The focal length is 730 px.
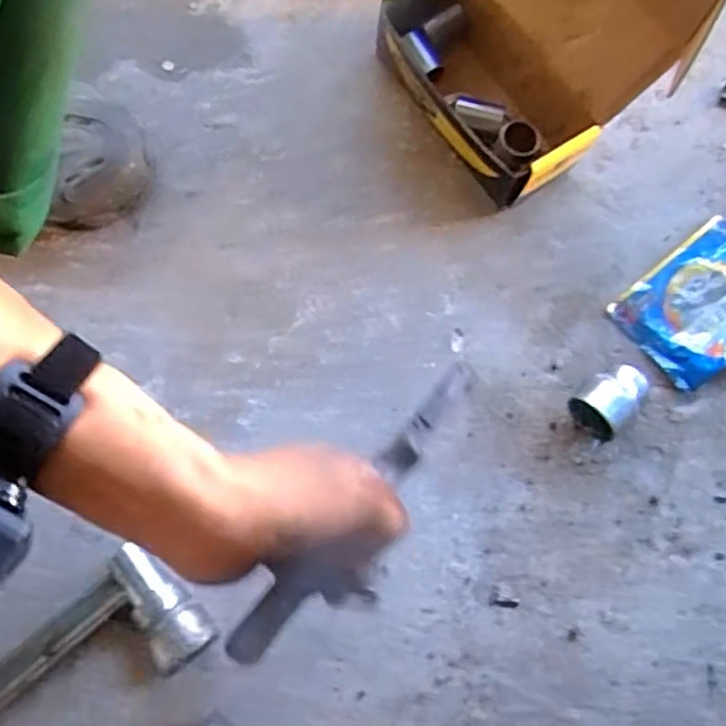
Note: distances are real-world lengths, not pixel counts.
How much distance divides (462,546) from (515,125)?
0.304 metres

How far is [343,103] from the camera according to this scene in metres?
0.567

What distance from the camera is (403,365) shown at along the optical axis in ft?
1.745

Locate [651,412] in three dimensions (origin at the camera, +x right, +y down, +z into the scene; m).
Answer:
(0.205, 0.034, 0.533)

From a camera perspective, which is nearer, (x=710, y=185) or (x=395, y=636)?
(x=395, y=636)

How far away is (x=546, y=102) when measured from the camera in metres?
0.528

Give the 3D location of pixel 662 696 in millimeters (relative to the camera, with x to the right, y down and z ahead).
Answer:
(195, 215, 504)

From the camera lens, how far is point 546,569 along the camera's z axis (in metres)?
0.515

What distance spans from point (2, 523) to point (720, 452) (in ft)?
1.518

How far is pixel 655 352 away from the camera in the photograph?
53.9cm

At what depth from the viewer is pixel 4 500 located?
30.4 centimetres

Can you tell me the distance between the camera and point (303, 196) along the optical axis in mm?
555

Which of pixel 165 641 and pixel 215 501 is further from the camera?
pixel 165 641

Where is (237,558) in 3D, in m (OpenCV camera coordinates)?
(-0.055, 0.085, 0.329)

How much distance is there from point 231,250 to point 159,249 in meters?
0.053

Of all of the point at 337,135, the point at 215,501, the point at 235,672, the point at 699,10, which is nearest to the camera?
the point at 215,501

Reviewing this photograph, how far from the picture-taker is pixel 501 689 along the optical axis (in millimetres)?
500

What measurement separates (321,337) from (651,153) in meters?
0.299

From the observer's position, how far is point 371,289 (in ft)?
1.778

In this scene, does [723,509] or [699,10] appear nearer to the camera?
[699,10]

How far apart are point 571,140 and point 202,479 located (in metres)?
0.348

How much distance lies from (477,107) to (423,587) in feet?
1.143

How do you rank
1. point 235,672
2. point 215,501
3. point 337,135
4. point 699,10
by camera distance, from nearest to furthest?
point 215,501 → point 699,10 → point 235,672 → point 337,135
